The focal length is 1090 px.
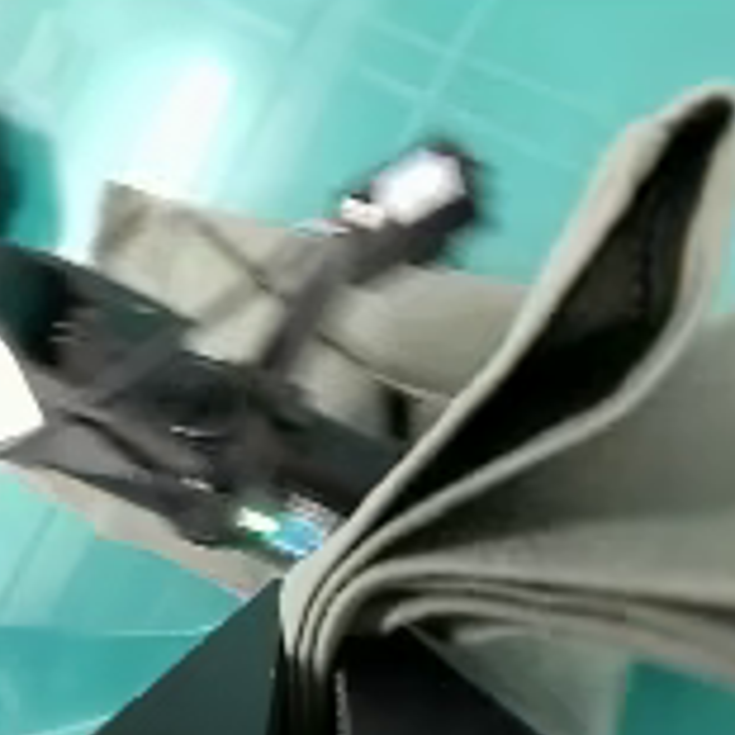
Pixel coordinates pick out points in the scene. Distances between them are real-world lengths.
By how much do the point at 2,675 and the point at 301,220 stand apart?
326 mm

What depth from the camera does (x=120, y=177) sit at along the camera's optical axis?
2.122 feet

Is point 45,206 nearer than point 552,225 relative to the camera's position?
No

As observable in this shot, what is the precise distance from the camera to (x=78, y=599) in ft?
1.986

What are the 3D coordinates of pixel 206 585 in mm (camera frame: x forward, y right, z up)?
(561, -84, -115)

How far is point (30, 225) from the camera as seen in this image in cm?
68.4

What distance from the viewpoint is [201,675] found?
0.125m

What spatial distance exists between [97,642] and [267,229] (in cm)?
24.8

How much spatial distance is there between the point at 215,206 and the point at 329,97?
0.280ft

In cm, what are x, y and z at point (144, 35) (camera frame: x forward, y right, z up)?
(65.9, -13.4, 19.9)

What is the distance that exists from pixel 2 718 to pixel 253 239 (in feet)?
1.059

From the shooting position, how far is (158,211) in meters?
0.620

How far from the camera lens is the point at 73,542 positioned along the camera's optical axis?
0.617 m

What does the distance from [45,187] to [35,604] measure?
0.263 metres

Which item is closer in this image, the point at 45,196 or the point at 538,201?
the point at 538,201

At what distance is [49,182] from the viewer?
68.1 centimetres

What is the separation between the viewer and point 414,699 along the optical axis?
120 mm

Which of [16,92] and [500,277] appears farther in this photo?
[16,92]

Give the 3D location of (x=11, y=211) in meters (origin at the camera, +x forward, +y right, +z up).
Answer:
(0.697, -0.231, 0.102)

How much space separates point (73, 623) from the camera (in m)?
0.605

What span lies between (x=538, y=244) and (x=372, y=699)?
1.274 ft
